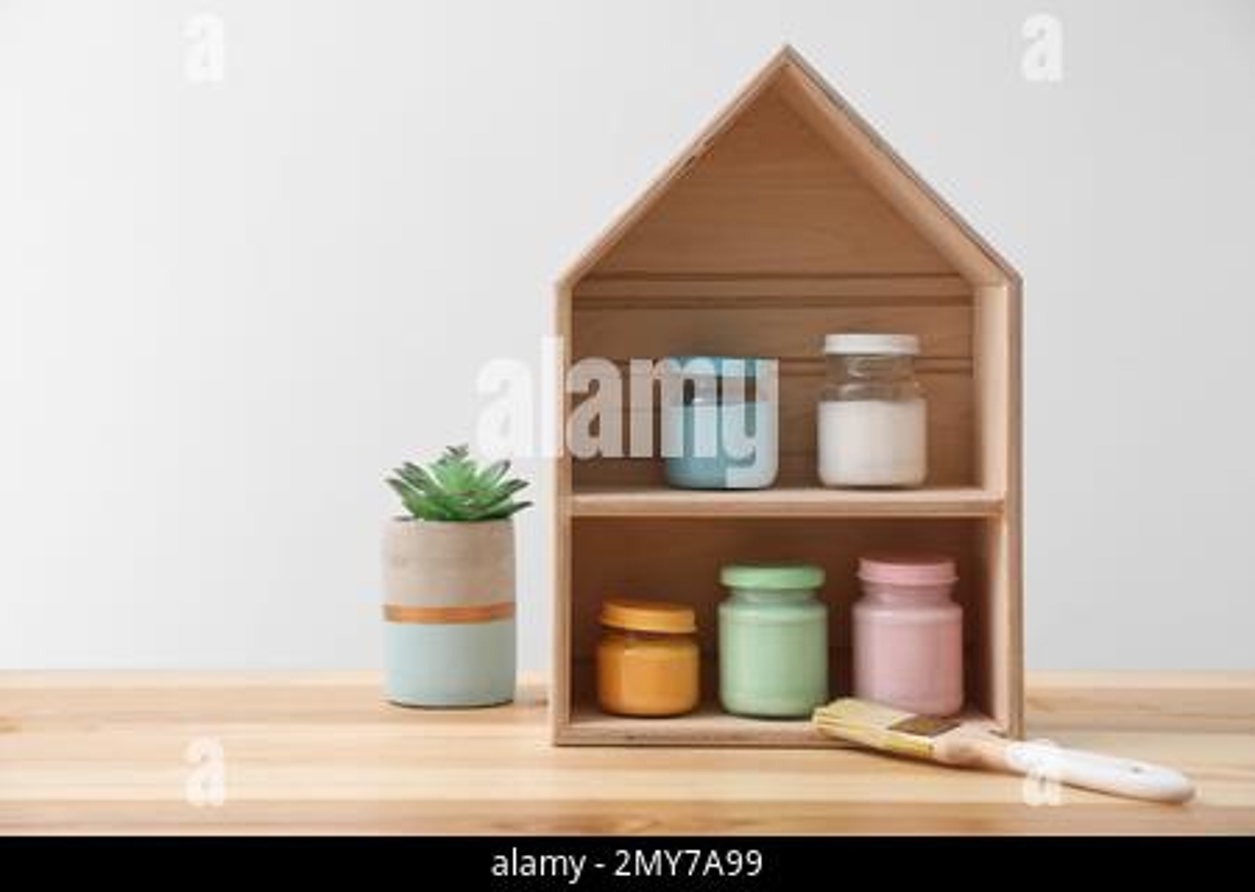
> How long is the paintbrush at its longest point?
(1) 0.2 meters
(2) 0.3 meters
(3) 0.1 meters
(1)
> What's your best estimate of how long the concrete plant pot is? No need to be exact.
0.1 meters
